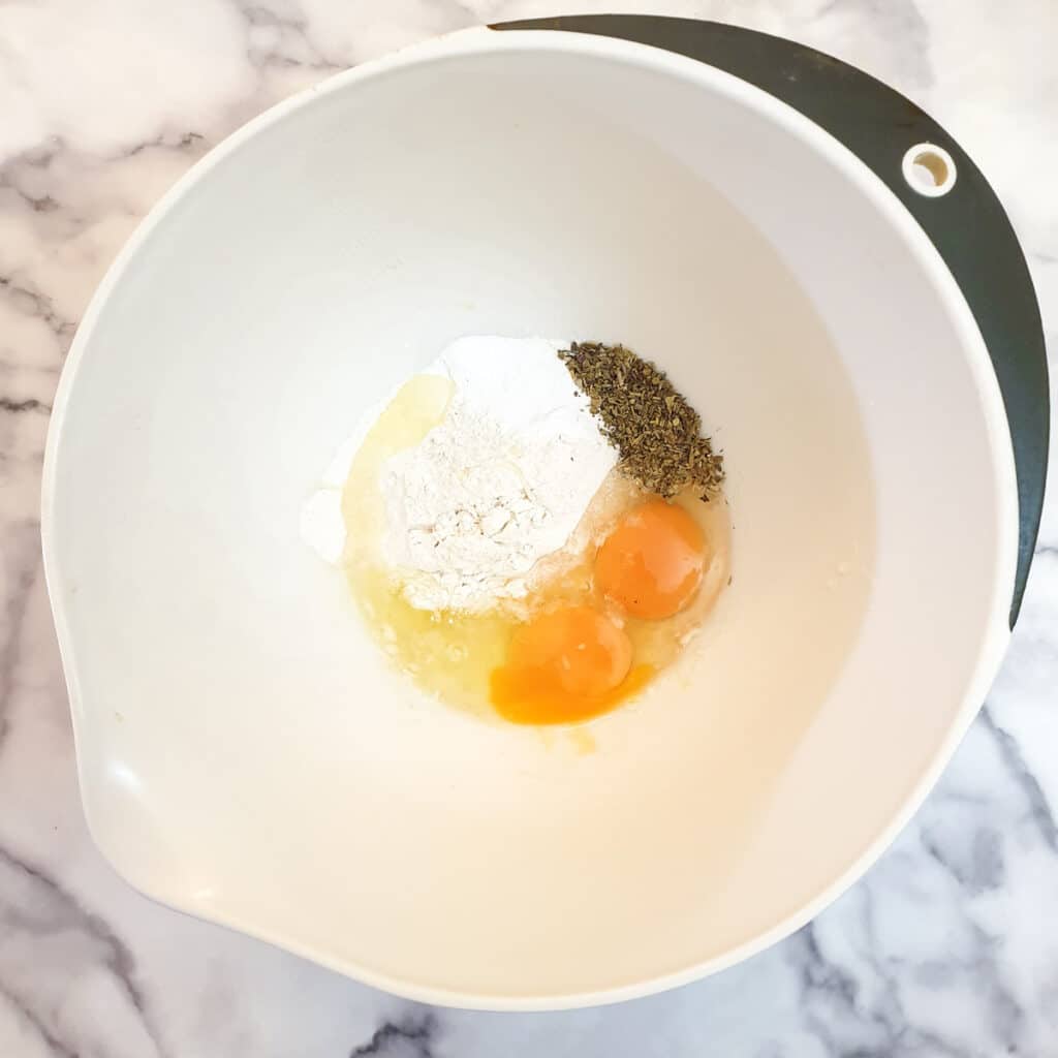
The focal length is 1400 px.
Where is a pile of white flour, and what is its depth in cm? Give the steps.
Location: (493, 476)
Opposite edges: (432, 610), (555, 343)
Size in the image = √((555 - 432)² + (610 - 343)²) = 294 px
Physical size ≈ 8.6 cm
Depth = focal length × physical size / size in the image = 1400 × 8.6 / 294 = 41.0 cm
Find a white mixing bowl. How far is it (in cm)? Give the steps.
Location: (281, 644)
Opposite edges: (141, 888), (896, 162)
Size in the image = √((896 - 141)² + (888 - 162)²) = 1047 px
Physical size ≈ 27.7 cm
Depth = focal length × physical size / size in the image = 1400 × 27.7 / 1047 = 37.0 cm
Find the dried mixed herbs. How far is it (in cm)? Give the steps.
Location: (646, 421)
Opposite edges: (578, 342), (711, 496)
Size in the image = √((711 - 578)² + (496 - 342)²) = 203 px
Physical size ≈ 6.0 cm
Depth = focal length × physical size / size in the image = 1400 × 6.0 / 203 = 41.4 cm
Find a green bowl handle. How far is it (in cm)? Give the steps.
Location: (939, 218)
Opposite edges: (652, 14), (1050, 422)
Size in the image = √((1050 - 652)² + (422 - 14)²) = 570 px
Physical size ≈ 13.9 cm
Depth = focal length × physical size / size in the image = 1400 × 13.9 / 570 = 34.1 cm
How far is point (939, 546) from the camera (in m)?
0.352
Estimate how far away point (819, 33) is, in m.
0.396
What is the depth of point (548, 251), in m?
0.407
